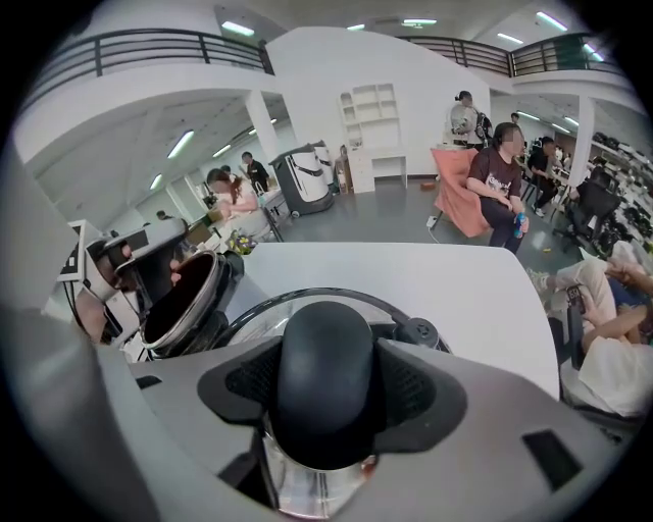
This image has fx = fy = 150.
So how far is pixel column 342, row 183 from pixel column 356, row 201 in m? No need to be exact.
Roughly 0.6 m
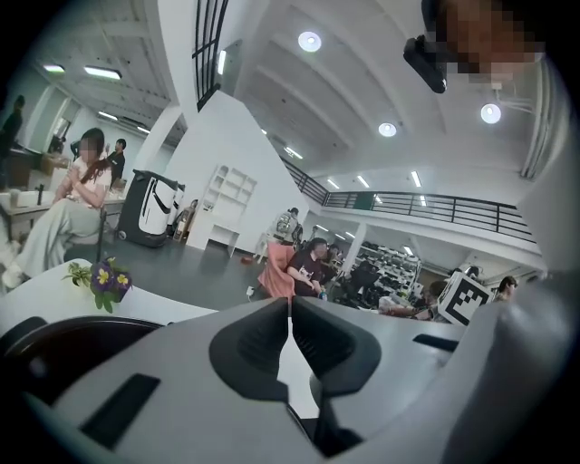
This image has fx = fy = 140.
So how far is pixel column 372, row 289 from pixel column 414, row 227 in m? No need to be exact.
Roughly 2.2 m
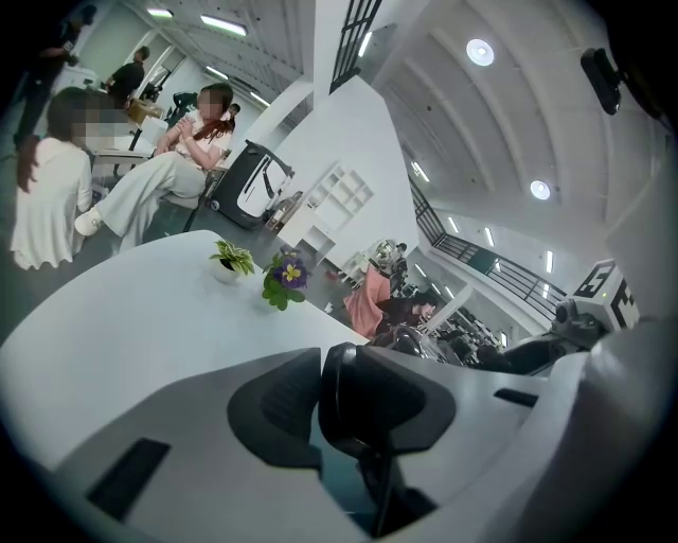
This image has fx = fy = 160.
So how far is pixel column 190, row 270 from pixel column 416, row 174 in m? No need to be exact.
Roughly 9.2 m
